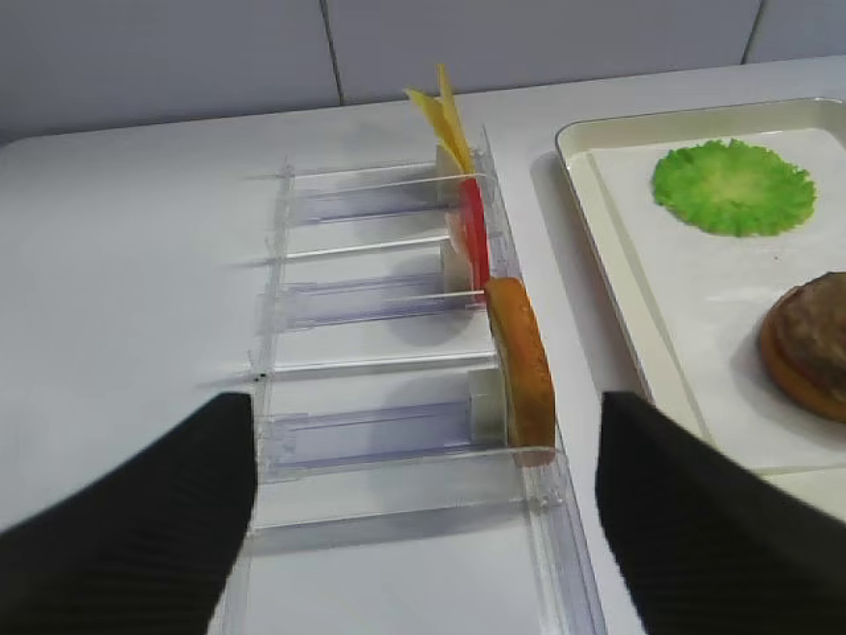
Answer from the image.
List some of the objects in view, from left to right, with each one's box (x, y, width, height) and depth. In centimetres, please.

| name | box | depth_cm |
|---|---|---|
| clear acrylic rack | [215, 139, 389, 496] | 35.6 |
| yellow toy cheese slice | [404, 89, 60, 80] | 49.1 |
| yellow toy cheese slice | [438, 64, 35, 109] | 48.0 |
| brown toy bun | [485, 278, 72, 169] | 29.8 |
| white tray | [557, 99, 289, 418] | 43.1 |
| green toy lettuce | [652, 139, 164, 98] | 50.4 |
| brown toy bun | [759, 274, 87, 149] | 36.2 |

